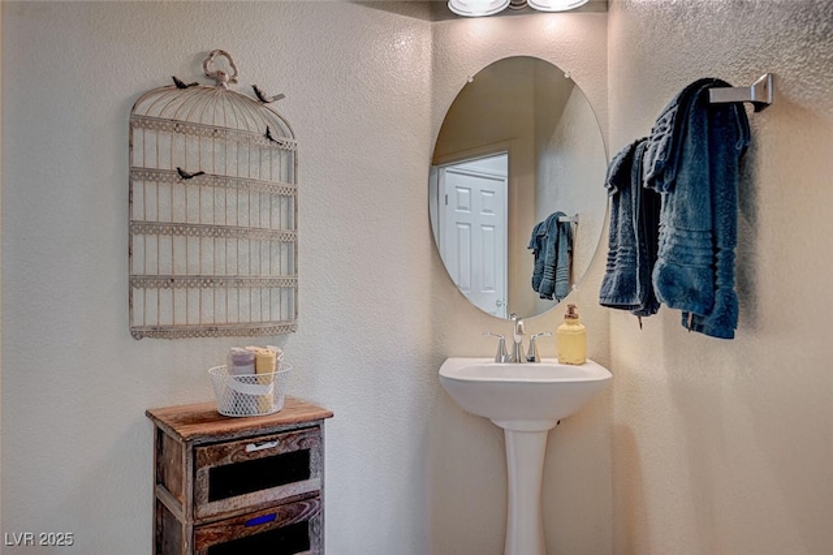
For this image, determine the depth of the oval wall mirror. (in meters) Return JSON.

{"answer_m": 2.16}

For this image, determine the depth of the decorative metal wall panel. (in meters) Return JSON.

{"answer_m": 1.81}

For this image, determine the depth of the soap dispenser bottle. (in meters) Return JSON.

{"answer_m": 2.05}

